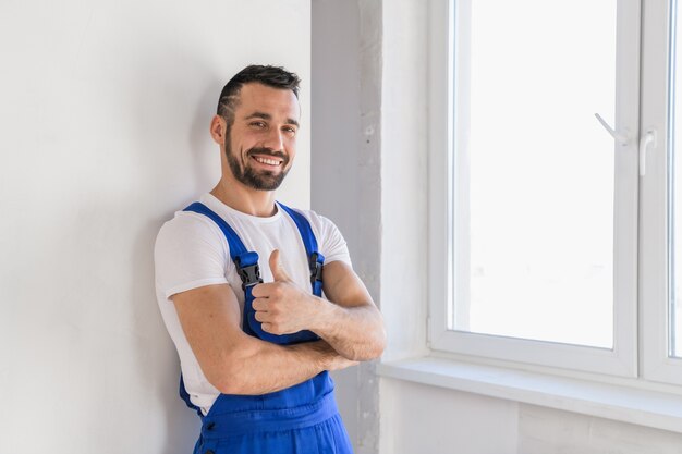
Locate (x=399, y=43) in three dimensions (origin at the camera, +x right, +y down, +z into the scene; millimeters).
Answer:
(222, -702, 2283)

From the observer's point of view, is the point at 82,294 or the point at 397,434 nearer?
the point at 82,294

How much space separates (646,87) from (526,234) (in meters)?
0.62

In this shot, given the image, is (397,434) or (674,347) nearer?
(674,347)

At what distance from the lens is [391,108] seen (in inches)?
88.4

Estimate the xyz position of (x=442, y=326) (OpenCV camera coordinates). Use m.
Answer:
(0.40, 0.39, 2.33)

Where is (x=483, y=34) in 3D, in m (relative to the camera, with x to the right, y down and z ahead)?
(0.55, -0.74, 2.30)

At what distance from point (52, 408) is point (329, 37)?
5.90ft

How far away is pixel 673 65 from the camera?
1808 mm

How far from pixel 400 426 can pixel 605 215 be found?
1.05 m

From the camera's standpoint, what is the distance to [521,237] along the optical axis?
218cm

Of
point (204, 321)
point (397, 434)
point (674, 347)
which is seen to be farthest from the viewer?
point (397, 434)

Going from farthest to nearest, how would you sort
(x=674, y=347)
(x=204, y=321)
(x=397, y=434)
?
(x=397, y=434), (x=674, y=347), (x=204, y=321)

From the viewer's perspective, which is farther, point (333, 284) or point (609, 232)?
point (609, 232)

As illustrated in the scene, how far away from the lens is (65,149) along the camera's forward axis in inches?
46.8

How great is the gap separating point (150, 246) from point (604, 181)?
1444mm

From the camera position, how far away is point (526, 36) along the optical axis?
216cm

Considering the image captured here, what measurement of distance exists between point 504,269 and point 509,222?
17cm

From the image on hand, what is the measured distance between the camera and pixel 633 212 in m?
1.86

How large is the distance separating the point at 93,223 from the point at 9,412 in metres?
0.39

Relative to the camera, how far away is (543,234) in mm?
2123

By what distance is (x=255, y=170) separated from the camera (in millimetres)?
1389

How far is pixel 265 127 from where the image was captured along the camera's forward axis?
1410mm
